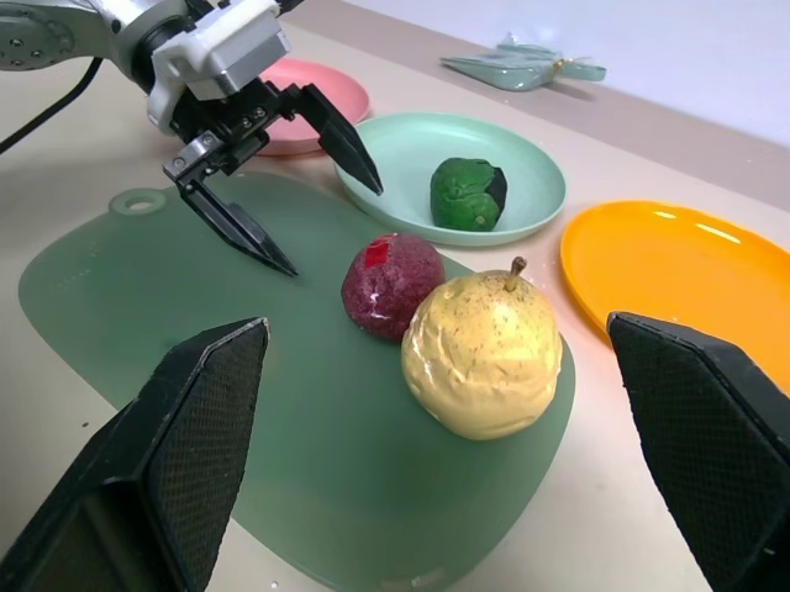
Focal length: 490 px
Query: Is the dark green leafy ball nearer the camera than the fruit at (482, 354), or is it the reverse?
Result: the fruit
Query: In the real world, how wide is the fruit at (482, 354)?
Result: 7.0cm
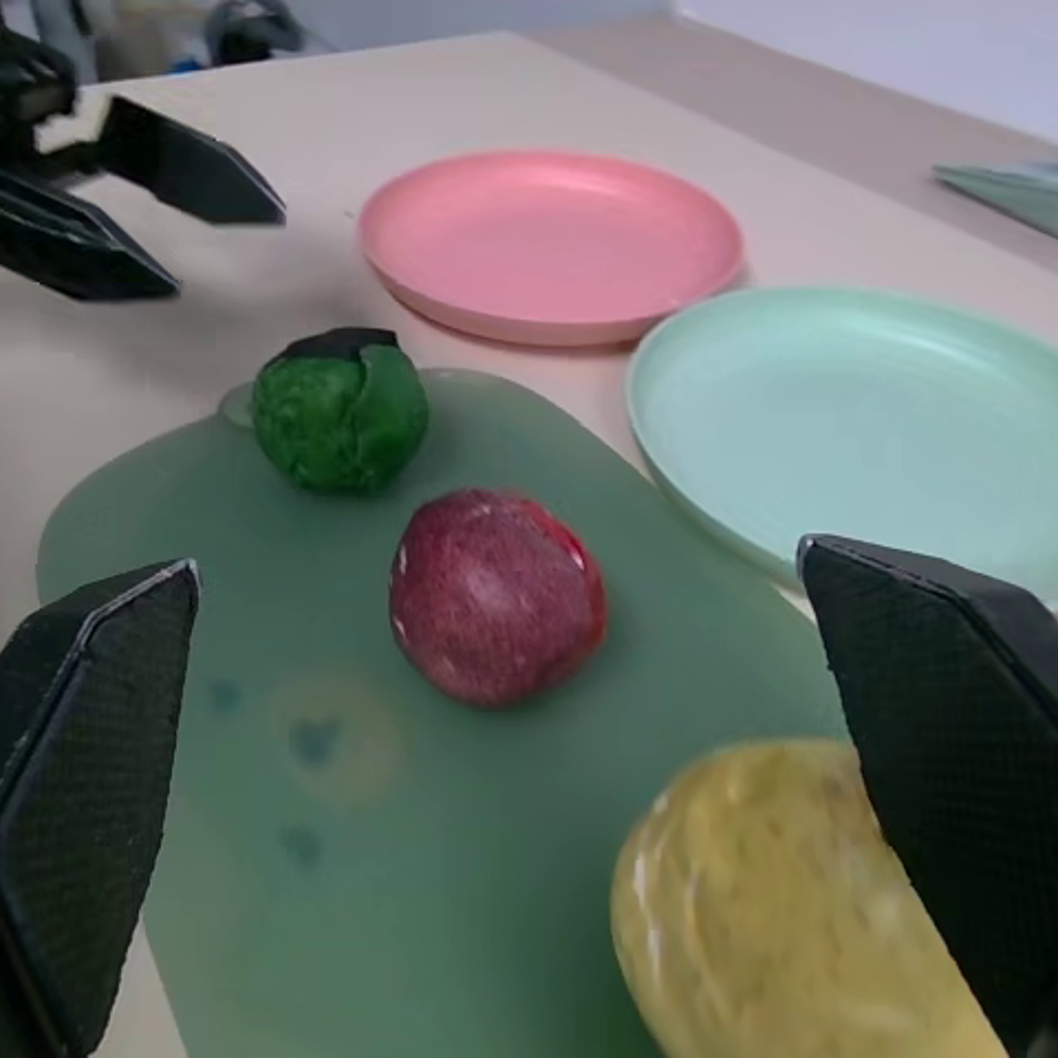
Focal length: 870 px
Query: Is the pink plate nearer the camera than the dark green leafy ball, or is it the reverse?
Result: the dark green leafy ball
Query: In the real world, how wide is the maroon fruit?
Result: 6.1cm
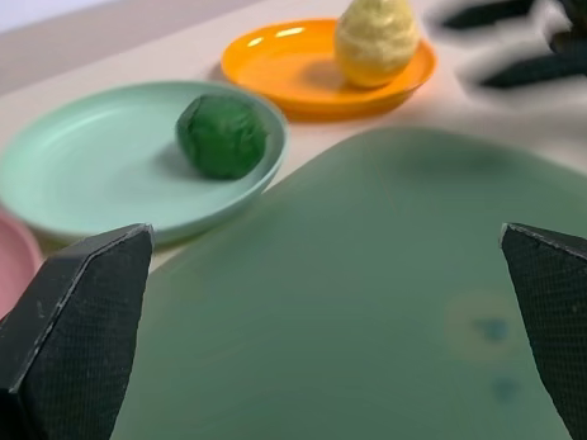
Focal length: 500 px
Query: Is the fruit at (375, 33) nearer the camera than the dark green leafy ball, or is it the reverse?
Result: the dark green leafy ball
